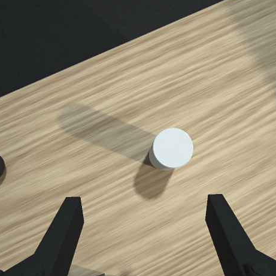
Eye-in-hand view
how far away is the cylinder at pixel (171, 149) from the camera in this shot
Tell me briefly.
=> 24.6 cm, roughly.
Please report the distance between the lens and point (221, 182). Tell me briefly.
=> Approximately 32.2 cm.
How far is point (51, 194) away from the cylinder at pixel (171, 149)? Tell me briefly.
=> They're about 17.8 cm apart.
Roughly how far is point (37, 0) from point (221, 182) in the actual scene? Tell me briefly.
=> It comes to 127.0 cm.
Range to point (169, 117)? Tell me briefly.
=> That's 33.7 cm.
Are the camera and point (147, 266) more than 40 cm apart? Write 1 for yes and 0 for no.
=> 0
